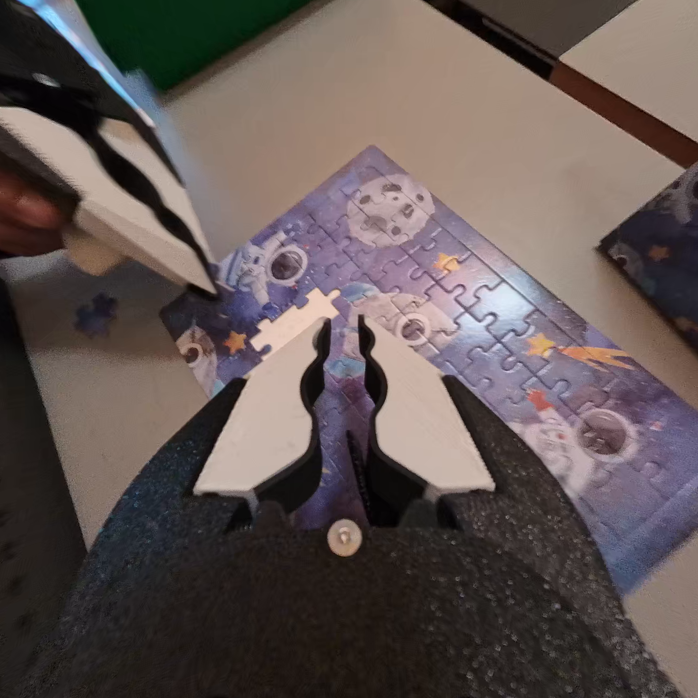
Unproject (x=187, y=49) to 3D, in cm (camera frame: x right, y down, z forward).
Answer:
(-15.2, -28.2, 27.8)

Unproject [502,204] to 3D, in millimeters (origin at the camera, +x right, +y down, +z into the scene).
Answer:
(107, -100, 205)

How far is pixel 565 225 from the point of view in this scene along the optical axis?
19.3 cm

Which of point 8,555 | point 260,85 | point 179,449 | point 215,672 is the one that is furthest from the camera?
point 260,85

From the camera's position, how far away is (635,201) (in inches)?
7.46

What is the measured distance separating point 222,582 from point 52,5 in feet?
2.238

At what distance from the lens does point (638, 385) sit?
0.162m

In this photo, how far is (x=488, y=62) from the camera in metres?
0.238

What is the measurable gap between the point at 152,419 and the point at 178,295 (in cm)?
9.6

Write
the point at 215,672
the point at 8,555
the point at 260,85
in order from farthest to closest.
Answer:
the point at 260,85
the point at 8,555
the point at 215,672

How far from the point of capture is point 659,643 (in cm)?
13.3

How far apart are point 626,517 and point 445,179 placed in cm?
23.2

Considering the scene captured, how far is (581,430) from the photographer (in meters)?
0.161

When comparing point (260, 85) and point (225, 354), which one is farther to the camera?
point (260, 85)

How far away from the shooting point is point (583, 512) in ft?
0.495

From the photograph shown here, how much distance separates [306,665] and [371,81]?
34.9cm

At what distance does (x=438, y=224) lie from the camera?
0.686 feet

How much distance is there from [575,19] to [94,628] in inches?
16.52

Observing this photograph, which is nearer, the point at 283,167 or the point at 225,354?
the point at 225,354

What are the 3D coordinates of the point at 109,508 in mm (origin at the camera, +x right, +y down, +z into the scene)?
(-159, 106, 196)

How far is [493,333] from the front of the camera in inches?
7.20

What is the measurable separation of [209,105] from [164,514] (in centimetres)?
36.1
